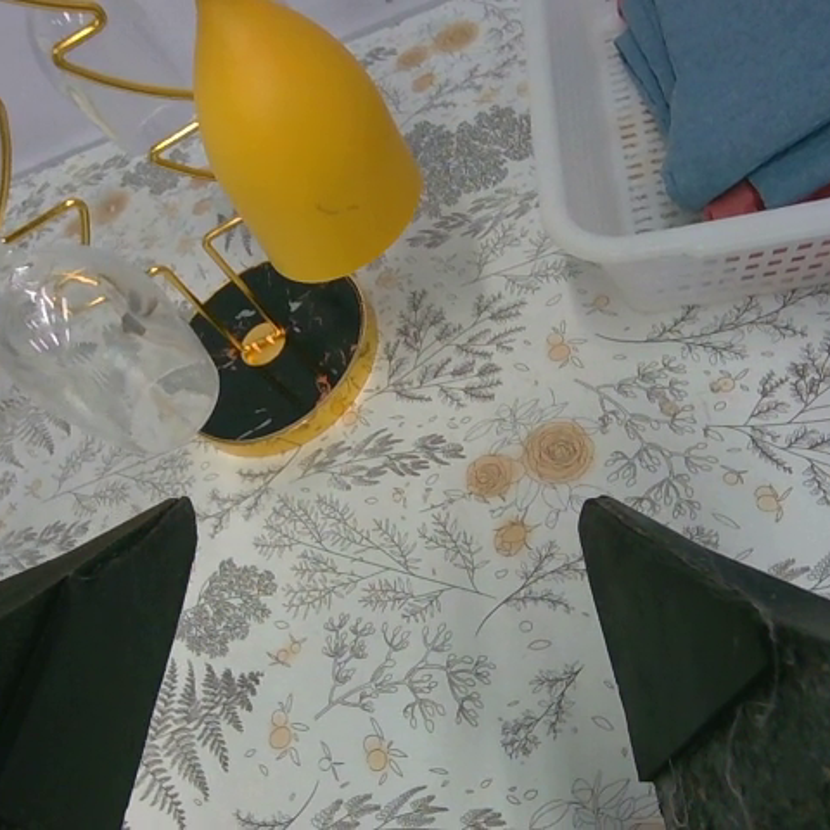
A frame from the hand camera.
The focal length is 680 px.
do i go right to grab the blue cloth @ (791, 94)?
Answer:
Yep.
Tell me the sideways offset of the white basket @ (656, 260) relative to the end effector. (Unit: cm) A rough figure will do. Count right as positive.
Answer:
+12
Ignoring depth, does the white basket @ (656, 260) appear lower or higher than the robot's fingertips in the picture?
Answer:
Higher.
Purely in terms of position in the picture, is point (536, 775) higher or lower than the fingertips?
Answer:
Lower.
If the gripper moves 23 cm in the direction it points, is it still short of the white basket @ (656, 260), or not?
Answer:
Nope.
